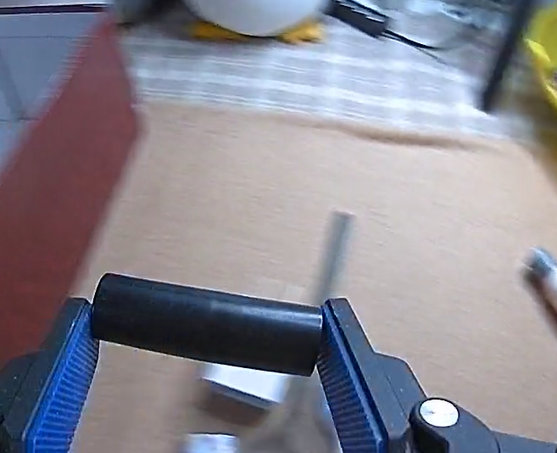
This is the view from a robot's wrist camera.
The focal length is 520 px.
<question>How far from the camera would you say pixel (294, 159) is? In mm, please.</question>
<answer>The range from the camera to pixel (294, 159) is 328 mm.</answer>
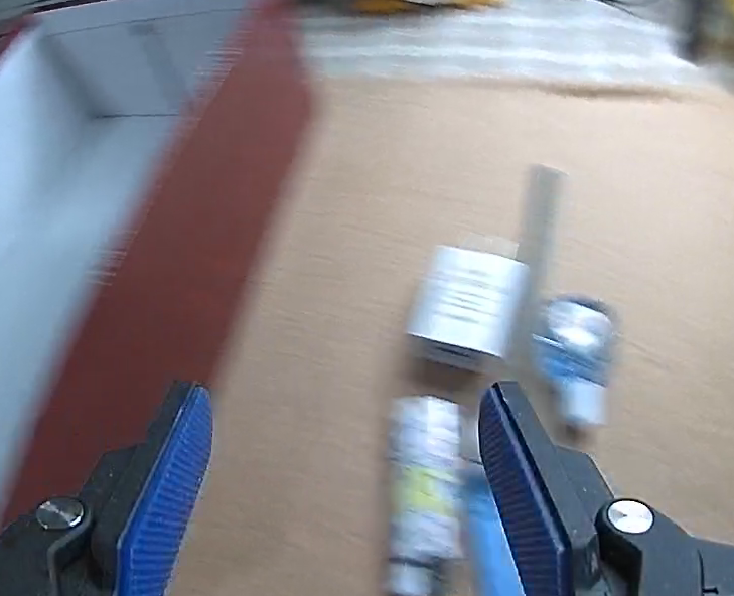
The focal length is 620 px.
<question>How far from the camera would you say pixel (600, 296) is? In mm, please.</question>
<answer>The range from the camera to pixel (600, 296) is 274 mm.</answer>
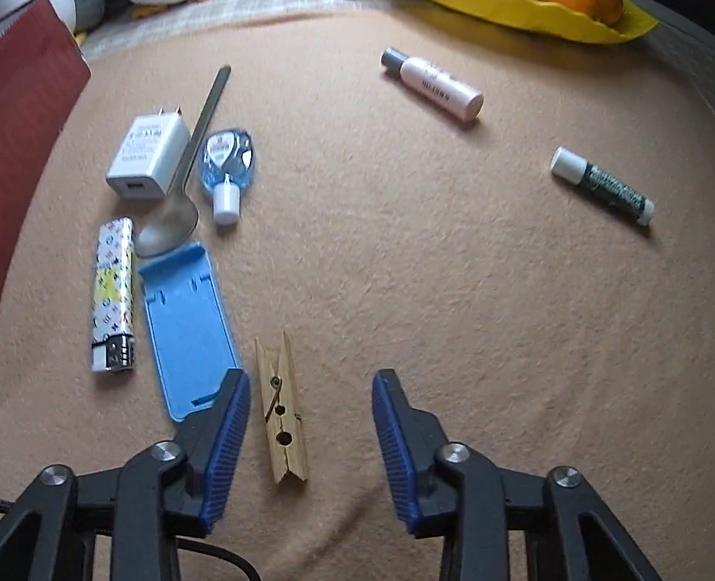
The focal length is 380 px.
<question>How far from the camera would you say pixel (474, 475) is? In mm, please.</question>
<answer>The range from the camera to pixel (474, 475) is 73 mm.</answer>
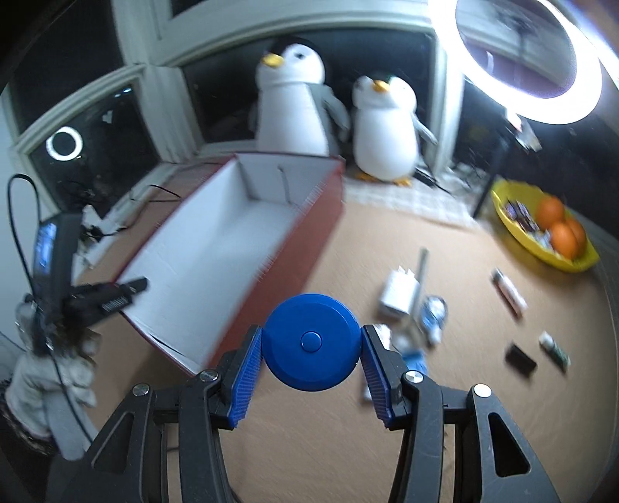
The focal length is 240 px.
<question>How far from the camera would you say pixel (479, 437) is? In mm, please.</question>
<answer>The range from the camera to pixel (479, 437) is 42 mm.</answer>
